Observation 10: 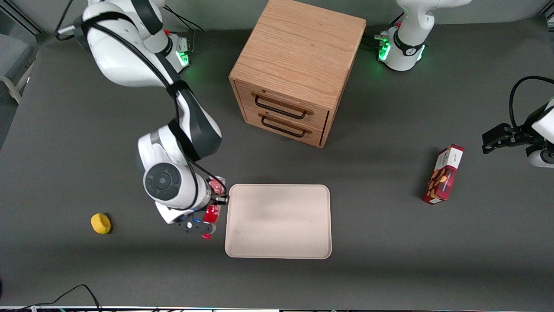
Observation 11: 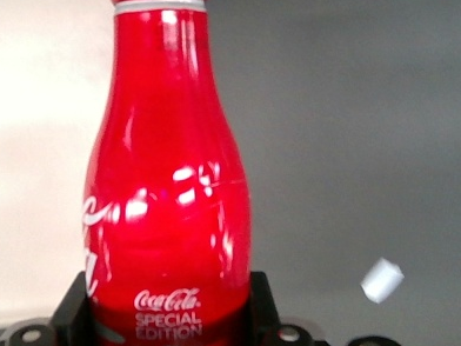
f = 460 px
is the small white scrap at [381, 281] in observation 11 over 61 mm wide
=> no
